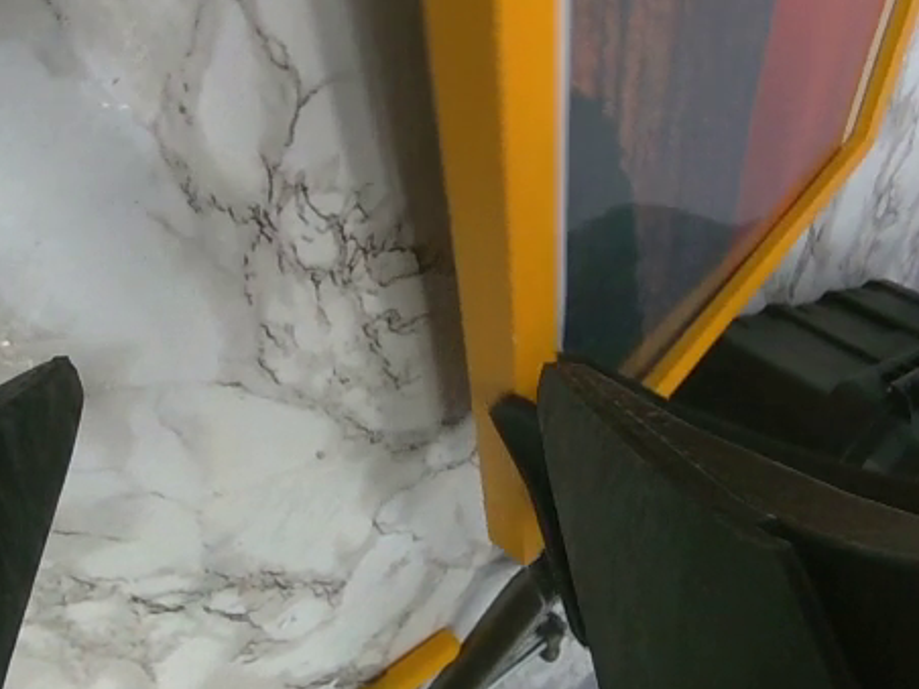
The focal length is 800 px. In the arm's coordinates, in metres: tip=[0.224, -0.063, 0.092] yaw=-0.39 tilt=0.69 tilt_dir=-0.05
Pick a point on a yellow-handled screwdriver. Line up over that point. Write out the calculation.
Yellow-handled screwdriver: pixel (434, 653)
Going straight down, the gripper lands at: (124, 204)
Offset right in the picture ≈ 0.127 m
Offset up in the picture ≈ -0.363 m
Picture right, in the arm's axes = (cos(yaw), sin(yaw)) = (cos(-0.39), sin(-0.39)) = (0.925, -0.380)
Picture up, in the arm's axes = (-sin(yaw), cos(yaw)) = (0.380, 0.925)
Move = offset right * picture right + offset up * picture up = 0.127 * (0.925, -0.380) + (-0.363) * (0.380, 0.925) = (-0.020, -0.384) m
New position = tip + move = (0.224, -0.063) + (-0.020, -0.384) = (0.204, -0.447) m
Distance to move = sqrt((-0.020)^2 + (-0.384)^2) = 0.385 m
Lined up before the move (within 0.02 m)? 0.385 >= 0.02, so no
